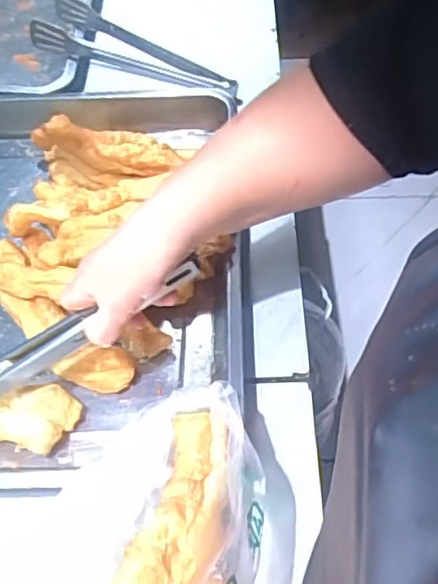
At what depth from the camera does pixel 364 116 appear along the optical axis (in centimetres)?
37.1

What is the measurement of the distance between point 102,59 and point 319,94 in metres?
0.546

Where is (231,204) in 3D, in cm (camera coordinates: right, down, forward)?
(1.0, -6.2, 43.4)

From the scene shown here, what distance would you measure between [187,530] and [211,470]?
5.0 centimetres

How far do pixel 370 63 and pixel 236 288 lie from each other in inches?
11.62

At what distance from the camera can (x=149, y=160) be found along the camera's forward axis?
2.294 ft

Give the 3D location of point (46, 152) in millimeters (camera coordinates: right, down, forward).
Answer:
(-212, -172, 762)

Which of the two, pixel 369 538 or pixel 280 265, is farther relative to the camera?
pixel 280 265

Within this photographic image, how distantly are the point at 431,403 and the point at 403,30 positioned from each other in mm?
238

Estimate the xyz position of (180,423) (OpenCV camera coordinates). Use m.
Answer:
(-0.030, 0.104, 0.480)

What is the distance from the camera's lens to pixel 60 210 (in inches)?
26.01

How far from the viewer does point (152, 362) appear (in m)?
0.608

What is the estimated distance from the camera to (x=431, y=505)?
0.181m

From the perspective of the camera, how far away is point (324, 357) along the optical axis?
1095mm

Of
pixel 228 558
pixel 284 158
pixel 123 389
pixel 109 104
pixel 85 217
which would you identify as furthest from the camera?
pixel 109 104

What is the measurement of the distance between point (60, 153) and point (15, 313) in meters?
0.220

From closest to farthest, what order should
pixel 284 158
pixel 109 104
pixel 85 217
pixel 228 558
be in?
1. pixel 228 558
2. pixel 284 158
3. pixel 85 217
4. pixel 109 104

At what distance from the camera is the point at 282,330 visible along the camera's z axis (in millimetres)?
645

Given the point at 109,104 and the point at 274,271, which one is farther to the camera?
the point at 109,104

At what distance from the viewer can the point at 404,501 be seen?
0.187m

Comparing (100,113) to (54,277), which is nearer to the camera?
(54,277)

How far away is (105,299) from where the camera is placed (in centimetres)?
47.8
